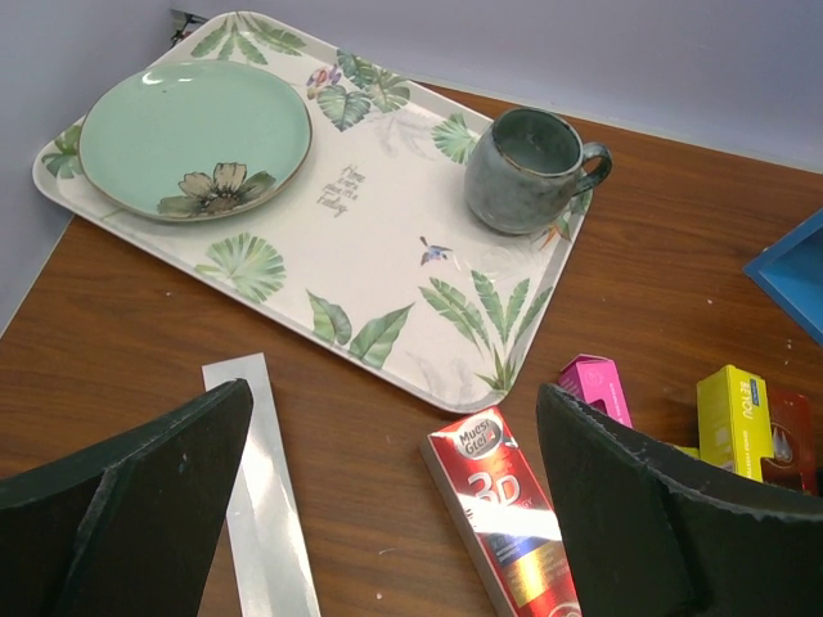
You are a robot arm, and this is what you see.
### If the green plate located at (189,140) swapped spots with whatever lies at the centre of the frame, would the centre item head left or right?
A. right B. left
B

### Suppose a robot drags the pink carton located at (589,378) a little to the left. Relative to the image, is that toward the centre or away from the centre?
A. toward the centre B. away from the centre
A

### If a pan meant to centre the green plate located at (189,140) went the wrong way, which edge of the view would the green plate located at (189,140) drift toward, left or right?
A. left B. right
A

